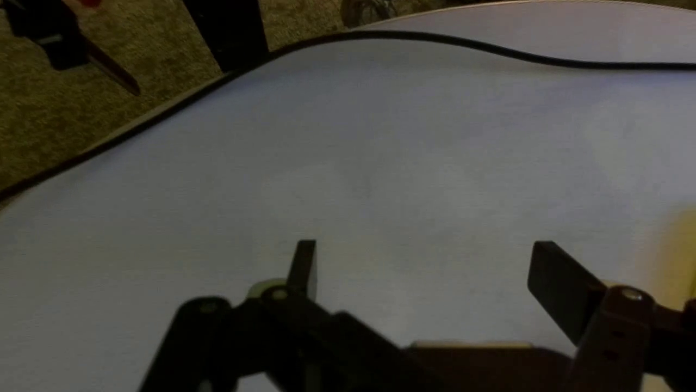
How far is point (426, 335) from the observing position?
30.5 centimetres

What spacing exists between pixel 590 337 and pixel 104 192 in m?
0.307

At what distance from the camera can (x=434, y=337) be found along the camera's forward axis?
30.6 cm

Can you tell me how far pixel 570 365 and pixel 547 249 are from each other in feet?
0.251

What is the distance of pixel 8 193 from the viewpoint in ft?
0.900

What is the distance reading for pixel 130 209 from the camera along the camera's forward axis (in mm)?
290

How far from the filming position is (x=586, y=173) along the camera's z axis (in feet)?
1.057

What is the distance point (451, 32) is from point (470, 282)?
196 mm

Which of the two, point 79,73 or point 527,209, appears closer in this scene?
point 527,209

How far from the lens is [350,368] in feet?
0.266

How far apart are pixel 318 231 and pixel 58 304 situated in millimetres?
190

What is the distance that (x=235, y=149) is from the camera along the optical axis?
298 mm

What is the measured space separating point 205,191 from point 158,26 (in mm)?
926

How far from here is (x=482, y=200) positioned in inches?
12.35

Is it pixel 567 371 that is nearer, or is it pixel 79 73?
pixel 567 371

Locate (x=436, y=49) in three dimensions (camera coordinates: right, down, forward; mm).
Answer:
(68, -116, 312)

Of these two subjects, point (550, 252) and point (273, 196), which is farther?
point (273, 196)

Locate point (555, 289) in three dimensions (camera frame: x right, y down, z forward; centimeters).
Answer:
(7.2, 3.2, 14.0)

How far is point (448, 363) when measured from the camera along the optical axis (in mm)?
87

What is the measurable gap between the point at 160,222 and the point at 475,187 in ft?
0.787

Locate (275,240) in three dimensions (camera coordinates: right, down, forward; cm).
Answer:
(-5.5, 3.2, 29.8)

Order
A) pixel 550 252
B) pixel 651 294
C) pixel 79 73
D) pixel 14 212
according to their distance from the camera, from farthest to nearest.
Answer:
1. pixel 79 73
2. pixel 651 294
3. pixel 14 212
4. pixel 550 252

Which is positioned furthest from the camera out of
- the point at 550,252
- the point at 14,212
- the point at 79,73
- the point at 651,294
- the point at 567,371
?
the point at 79,73
